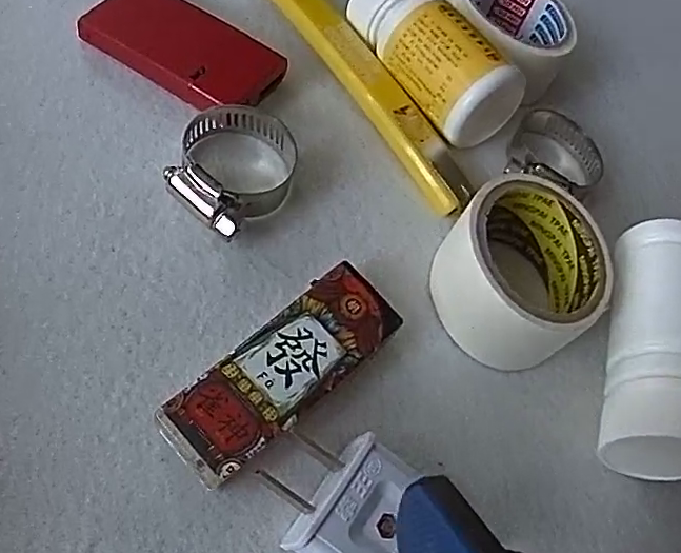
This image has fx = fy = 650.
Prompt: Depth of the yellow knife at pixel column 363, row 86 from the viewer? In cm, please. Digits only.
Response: 21.0

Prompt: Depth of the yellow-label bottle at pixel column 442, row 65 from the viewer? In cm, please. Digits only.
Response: 19.8

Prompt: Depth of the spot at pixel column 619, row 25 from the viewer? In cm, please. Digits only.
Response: 29.8

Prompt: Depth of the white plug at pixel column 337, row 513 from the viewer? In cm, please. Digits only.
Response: 13.7

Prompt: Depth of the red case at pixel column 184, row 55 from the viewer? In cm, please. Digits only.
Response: 20.0

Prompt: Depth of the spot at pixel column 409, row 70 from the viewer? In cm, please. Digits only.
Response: 20.7

